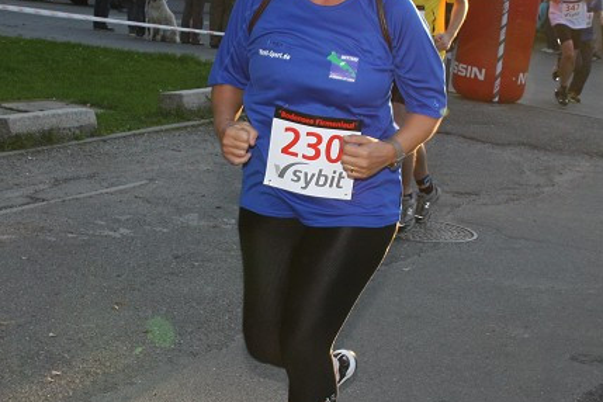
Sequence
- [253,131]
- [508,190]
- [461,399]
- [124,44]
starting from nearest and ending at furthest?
[253,131], [461,399], [508,190], [124,44]

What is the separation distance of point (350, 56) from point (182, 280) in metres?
3.08

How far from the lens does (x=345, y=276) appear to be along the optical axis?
3771 mm

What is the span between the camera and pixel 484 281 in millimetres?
6899

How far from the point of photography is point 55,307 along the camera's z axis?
19.7ft

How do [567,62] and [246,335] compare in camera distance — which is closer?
[246,335]

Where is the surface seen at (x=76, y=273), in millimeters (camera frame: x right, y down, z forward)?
(-1192, 384, 6595)

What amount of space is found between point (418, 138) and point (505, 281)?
330 centimetres

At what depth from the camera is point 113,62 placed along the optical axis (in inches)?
613

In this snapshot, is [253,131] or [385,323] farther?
[385,323]

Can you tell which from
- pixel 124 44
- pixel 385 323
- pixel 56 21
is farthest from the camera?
pixel 56 21

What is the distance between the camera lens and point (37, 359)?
5.26 m

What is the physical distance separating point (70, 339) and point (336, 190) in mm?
2262

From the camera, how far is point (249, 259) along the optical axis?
3.86m

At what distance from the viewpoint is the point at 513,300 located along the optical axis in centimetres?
657

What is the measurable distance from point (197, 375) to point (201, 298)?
1112 mm

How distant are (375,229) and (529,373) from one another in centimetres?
191

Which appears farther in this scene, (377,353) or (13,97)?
(13,97)

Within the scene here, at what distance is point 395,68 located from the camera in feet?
12.4

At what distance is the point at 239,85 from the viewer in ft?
13.2

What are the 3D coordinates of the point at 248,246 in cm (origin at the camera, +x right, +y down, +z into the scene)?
(-17, 14, 387)

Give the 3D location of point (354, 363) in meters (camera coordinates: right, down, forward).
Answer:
(0.20, 0.61, 4.66)

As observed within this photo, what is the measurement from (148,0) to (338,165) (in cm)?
1649
